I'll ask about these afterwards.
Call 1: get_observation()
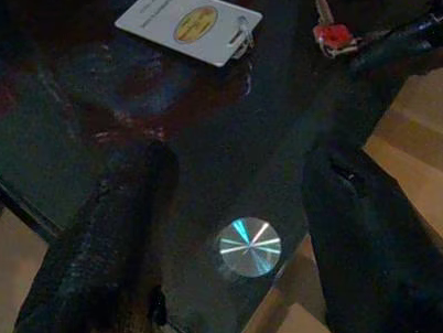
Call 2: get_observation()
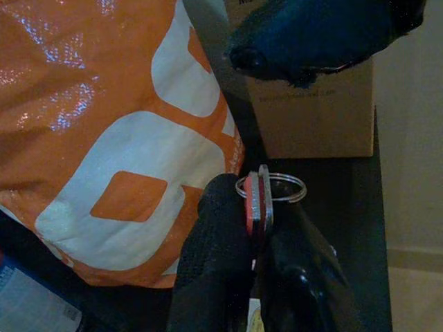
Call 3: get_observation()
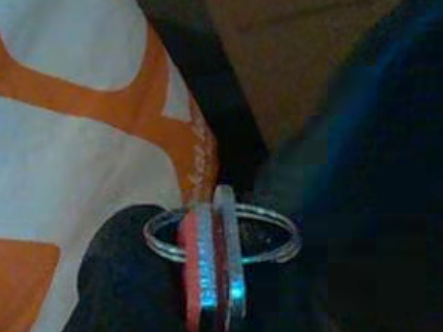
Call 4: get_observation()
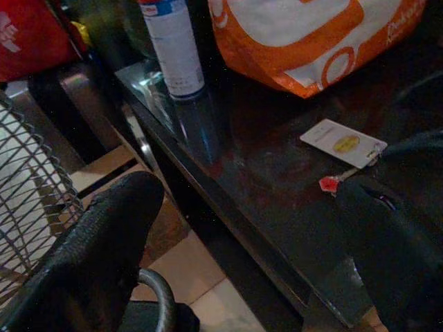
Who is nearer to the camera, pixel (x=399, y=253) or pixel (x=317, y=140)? pixel (x=399, y=253)
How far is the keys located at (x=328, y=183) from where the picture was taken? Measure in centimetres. 29.4
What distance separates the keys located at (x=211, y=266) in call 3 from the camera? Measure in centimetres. 6.9
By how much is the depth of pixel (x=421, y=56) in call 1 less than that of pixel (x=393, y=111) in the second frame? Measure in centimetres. 35.6
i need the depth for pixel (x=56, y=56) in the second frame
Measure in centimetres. 22.8
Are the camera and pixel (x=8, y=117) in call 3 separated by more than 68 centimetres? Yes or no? no
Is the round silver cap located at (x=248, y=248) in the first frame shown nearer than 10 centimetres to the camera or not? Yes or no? no
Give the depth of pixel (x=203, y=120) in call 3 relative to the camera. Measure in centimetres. 48.2
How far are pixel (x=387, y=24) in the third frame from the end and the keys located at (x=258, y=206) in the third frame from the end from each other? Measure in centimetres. 7.5
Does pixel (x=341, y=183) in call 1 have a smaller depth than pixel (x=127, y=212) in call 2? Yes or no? yes
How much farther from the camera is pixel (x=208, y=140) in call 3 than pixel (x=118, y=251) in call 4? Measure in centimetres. 40.9
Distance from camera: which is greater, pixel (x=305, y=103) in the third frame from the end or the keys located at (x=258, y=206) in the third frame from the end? pixel (x=305, y=103) in the third frame from the end
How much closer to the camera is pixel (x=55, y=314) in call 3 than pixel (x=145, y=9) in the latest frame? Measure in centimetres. 5.4
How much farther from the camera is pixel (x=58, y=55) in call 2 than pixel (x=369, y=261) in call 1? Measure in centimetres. 16.0
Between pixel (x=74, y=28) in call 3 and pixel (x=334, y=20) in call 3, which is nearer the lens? pixel (x=74, y=28) in call 3
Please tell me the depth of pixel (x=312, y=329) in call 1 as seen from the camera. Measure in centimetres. 80.0
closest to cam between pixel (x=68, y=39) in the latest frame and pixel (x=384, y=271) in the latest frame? pixel (x=384, y=271) in the latest frame
